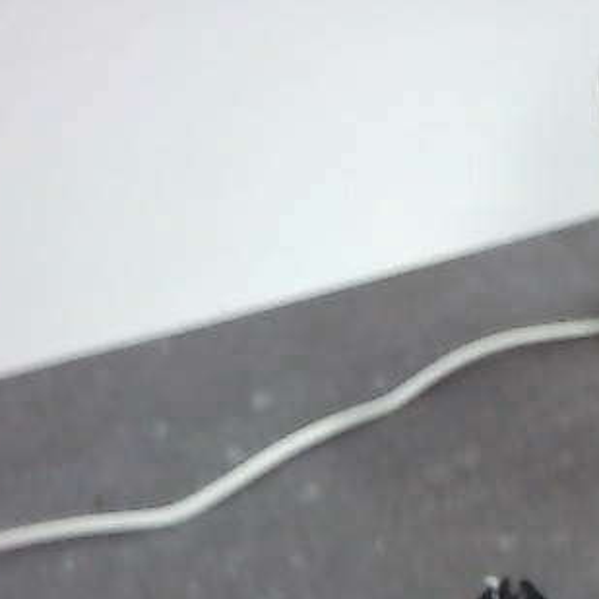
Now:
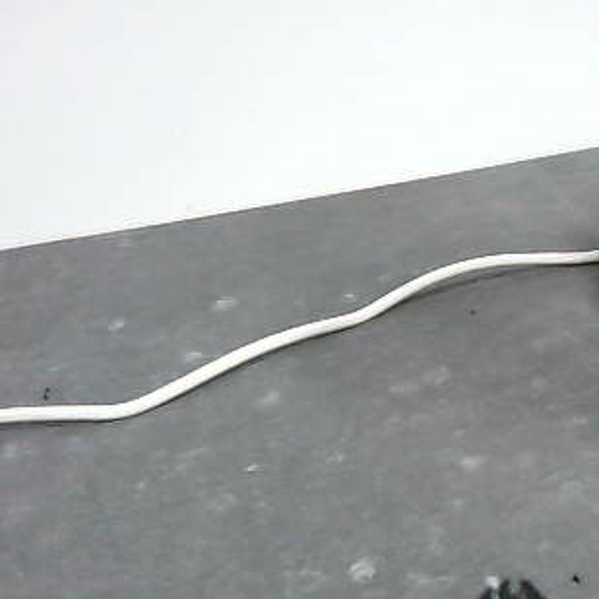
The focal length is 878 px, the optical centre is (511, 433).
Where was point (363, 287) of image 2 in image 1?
[392, 373]
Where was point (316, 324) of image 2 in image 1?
[349, 412]
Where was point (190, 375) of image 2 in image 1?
[233, 471]
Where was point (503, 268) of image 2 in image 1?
[525, 346]
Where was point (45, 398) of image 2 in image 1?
[97, 505]
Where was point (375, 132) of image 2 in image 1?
[392, 222]
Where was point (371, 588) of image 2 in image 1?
out of view
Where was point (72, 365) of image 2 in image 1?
[121, 473]
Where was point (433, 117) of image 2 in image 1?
[446, 202]
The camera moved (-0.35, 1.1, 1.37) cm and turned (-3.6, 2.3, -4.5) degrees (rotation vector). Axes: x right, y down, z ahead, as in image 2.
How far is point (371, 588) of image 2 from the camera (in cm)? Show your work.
Match in image 1: out of view, so can't triangulate
Depth ≈ 32.1 cm
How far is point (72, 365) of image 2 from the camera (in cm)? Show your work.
Match in image 1: (121, 473)
Lens distortion: small
Without the rotation = (121, 473) rotated by (3.6, -2.3, 4.5) degrees = (78, 385)
Parallax in y = 385 − 365 = 20 px
Pixels from centre = 385 − 433 = -48 px
Depth = (focal length × move down − pixels from centre × move ahead) ÷ parallax = (878 × 1.1 − (-48) × 1.37) ÷ 20 = (965.8 − (-65.76)) ÷ 20 = 1031.56 ÷ 20 = 51.6 cm
